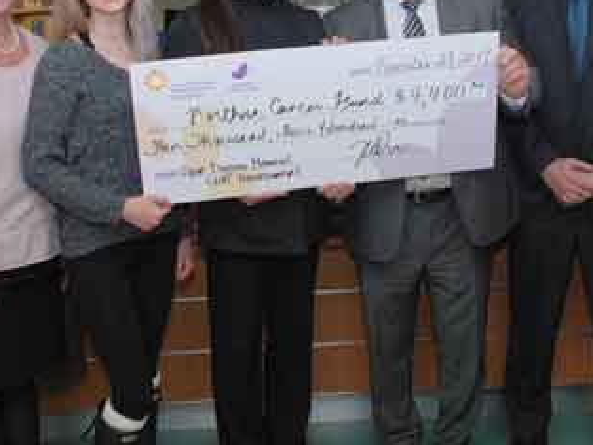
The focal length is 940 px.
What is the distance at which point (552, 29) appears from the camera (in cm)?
252

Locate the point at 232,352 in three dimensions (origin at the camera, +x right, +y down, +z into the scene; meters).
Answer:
(-0.17, 0.35, 2.56)

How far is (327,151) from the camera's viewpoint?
2.36 m

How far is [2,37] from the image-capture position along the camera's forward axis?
230 cm

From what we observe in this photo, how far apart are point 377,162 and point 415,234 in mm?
297

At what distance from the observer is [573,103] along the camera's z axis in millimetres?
2529

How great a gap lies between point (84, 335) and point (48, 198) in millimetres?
1108

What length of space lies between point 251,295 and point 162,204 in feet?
1.41

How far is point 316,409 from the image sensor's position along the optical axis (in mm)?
3367

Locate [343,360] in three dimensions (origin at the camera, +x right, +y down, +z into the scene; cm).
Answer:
(16, 48, 329)

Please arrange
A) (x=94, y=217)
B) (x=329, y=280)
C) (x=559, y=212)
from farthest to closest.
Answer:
(x=329, y=280), (x=559, y=212), (x=94, y=217)

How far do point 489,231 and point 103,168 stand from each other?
1.05 m

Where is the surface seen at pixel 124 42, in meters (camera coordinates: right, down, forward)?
(-0.42, -0.44, 2.30)

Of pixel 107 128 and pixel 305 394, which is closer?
pixel 107 128

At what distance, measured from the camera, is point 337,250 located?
3.23 meters

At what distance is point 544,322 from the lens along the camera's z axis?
8.95 feet

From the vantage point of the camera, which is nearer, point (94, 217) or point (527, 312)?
point (94, 217)

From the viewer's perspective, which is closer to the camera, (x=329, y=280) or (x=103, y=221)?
(x=103, y=221)

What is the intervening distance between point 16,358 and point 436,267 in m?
1.14

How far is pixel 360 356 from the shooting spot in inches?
129

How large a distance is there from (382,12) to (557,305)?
0.98m

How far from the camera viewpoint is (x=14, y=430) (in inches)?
101

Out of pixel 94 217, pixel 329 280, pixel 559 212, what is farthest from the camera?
pixel 329 280
